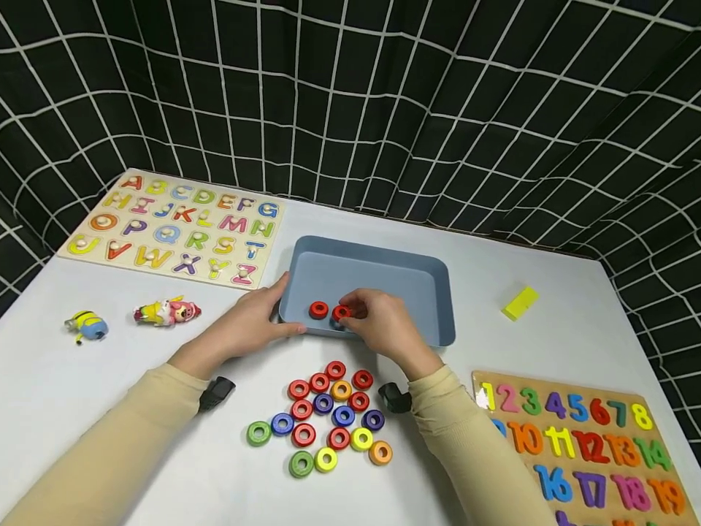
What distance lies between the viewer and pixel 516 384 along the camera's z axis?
0.525m

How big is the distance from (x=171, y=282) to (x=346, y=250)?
284 mm

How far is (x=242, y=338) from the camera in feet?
1.300

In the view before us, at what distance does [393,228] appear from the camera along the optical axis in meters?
0.687

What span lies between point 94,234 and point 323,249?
0.360m

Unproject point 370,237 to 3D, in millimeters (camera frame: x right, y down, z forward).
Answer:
(37, -52, 646)

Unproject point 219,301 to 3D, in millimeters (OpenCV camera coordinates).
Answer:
(-198, 64, 526)

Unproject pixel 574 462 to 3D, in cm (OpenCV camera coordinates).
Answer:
(30.5, 30.2, 47.3)

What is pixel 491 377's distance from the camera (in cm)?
52.4

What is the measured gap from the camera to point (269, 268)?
57.6 centimetres

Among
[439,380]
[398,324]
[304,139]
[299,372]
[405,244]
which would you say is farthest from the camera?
[405,244]

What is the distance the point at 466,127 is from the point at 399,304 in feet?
1.047

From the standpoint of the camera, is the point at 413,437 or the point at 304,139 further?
the point at 304,139

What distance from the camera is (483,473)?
34.2cm

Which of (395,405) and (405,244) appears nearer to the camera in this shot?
(395,405)

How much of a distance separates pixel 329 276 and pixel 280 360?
0.172m

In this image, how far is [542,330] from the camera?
61.4 centimetres

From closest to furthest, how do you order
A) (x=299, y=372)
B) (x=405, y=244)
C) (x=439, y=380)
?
(x=439, y=380), (x=299, y=372), (x=405, y=244)

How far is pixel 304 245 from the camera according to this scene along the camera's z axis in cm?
60.1

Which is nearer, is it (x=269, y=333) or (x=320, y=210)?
(x=269, y=333)

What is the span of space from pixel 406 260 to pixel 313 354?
0.250m

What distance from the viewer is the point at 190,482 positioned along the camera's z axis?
0.402 meters

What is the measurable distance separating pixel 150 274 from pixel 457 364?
49.4cm
